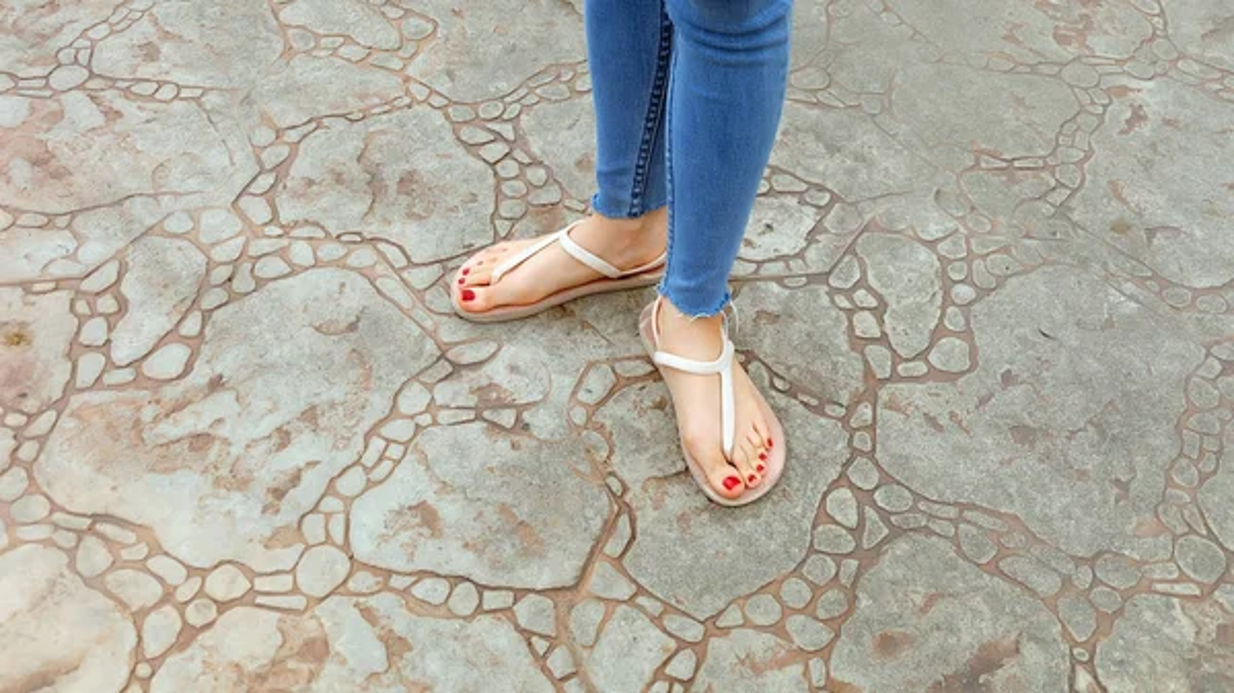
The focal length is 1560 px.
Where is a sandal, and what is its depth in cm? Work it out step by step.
Location: (570, 293)
Endpoints: (451, 301), (667, 258)
Size in the image = √((667 − 451)² + (301 − 258)²) = 220 px
Real size ≈ 22.5 cm
Distance = focal length × real size ÷ size in the image = 1560 × 22.5 ÷ 220 = 159.5 cm
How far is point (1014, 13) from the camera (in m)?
1.984
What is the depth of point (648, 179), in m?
1.467
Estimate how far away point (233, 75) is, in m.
1.826
